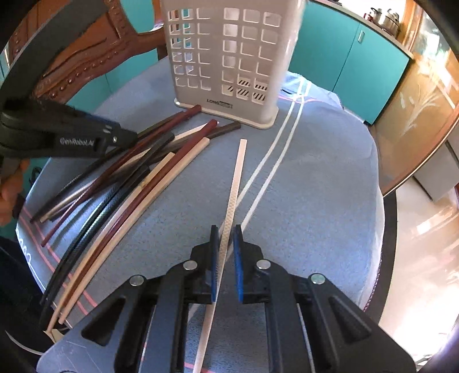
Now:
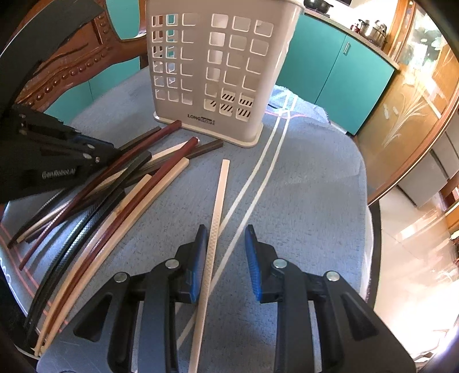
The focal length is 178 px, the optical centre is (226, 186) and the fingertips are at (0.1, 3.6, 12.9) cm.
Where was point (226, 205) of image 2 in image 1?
[243, 179]
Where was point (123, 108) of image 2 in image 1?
[145, 96]
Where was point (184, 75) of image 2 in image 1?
[202, 64]
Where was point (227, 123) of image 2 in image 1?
[244, 107]
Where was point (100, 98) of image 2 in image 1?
[122, 87]
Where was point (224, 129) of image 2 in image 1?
[241, 112]
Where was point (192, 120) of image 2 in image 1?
[211, 104]
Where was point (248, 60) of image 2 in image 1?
[260, 48]
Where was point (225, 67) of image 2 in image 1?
[239, 55]
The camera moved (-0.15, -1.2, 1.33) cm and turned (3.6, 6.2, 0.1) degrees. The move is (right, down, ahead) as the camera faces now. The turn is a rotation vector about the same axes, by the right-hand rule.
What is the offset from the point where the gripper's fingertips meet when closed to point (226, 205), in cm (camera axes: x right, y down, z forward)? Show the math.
Match in image 1: (243, 179)
Lens distortion: small
Corrected for the turn = (243, 179) rotated by (-3.6, -6.2, -0.1) degrees = (224, 190)
Parallax in y = 190 - 205 = -15 px
Pixels from centre = 190 - 186 = 4 px
Depth = (focal length * move down - pixels from centre * move ahead) / parallax = (178 * (-1.2) - 4 * 1.33) / (-15) = (-213.6 - 5.32) / (-15) = -218.92 / (-15) = 14.6 cm
Right of the camera = (x - centre x) * depth / focal length = (226 - 226) * 14.6 / 178 = 0.0 cm
Down from the camera = (y - centre y) * depth / focal length = (205 - 186) * 14.6 / 178 = 1.6 cm
Offset = (right, down, depth) - fingertips = (0.0, 1.6, 14.6) - (0.1, 3.6, 12.9) = (-0.1, -2.0, 1.7) cm
Would closing now pinch that exact spot? no
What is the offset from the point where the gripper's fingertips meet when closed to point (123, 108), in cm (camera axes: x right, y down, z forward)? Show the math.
Match in image 1: (145, 96)
Lens distortion: too large to triangulate
Depth by eye ~ 19.3 cm
Right of the camera ~ -13.9 cm
Down from the camera ~ -10.5 cm
Offset = (right, down, depth) - fingertips = (-13.9, -10.5, 19.3) - (0.1, 3.6, 12.9) = (-14.0, -14.1, 6.4) cm
Would closing now pinch that exact spot? no
